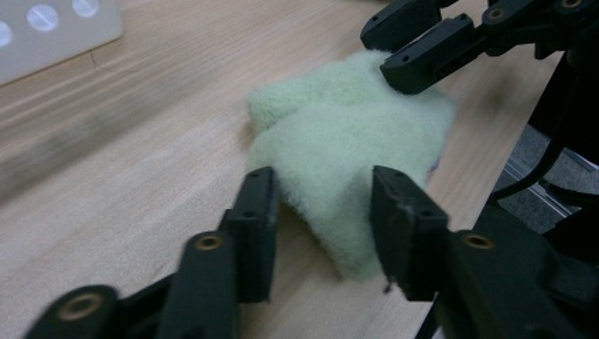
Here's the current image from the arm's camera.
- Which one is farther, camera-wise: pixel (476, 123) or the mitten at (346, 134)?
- pixel (476, 123)
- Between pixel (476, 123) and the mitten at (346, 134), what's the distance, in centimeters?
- 12.2 cm
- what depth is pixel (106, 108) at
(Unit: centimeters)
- 12.0 cm
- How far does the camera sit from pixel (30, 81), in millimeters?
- 117 mm
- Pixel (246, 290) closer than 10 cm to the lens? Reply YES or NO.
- YES
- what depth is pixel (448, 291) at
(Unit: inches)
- 2.5 in
